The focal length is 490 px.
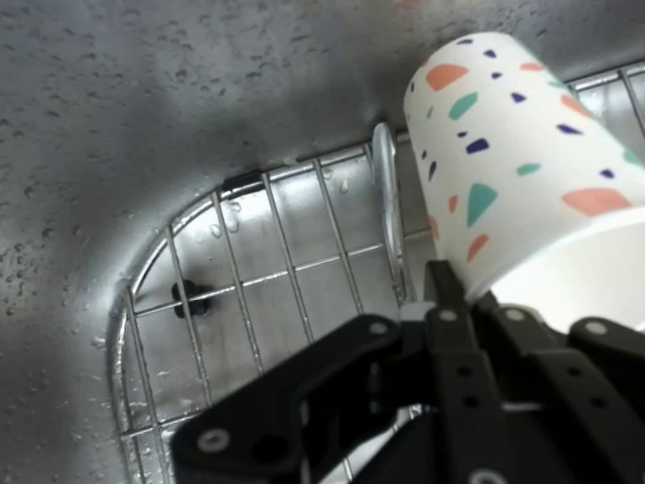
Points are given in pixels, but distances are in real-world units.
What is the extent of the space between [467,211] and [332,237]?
11.1cm

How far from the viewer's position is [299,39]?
0.595 ft

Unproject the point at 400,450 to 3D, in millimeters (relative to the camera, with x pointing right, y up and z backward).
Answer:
(14, -36, -85)

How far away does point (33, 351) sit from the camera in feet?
0.733

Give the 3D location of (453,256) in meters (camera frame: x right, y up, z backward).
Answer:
(0.043, -0.005, -0.157)

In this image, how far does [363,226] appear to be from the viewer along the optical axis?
25.5cm

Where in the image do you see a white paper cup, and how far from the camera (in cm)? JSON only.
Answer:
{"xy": [518, 155], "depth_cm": 14.8}

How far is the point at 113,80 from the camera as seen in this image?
178 millimetres

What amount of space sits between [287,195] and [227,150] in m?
0.040

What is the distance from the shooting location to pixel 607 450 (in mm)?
72

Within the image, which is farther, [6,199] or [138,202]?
[138,202]

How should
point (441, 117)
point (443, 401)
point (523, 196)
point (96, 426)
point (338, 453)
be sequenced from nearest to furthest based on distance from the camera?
point (443, 401) → point (338, 453) → point (523, 196) → point (441, 117) → point (96, 426)

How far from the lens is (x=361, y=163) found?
25.7 cm

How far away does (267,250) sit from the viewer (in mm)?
260

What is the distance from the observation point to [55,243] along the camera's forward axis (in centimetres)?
22.7

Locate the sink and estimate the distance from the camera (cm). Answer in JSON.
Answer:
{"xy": [29, 134], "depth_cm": 18.2}

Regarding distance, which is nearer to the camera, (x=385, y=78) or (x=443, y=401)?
(x=443, y=401)

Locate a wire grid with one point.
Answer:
(291, 269)

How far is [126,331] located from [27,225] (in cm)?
7.2

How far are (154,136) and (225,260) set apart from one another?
7.5cm
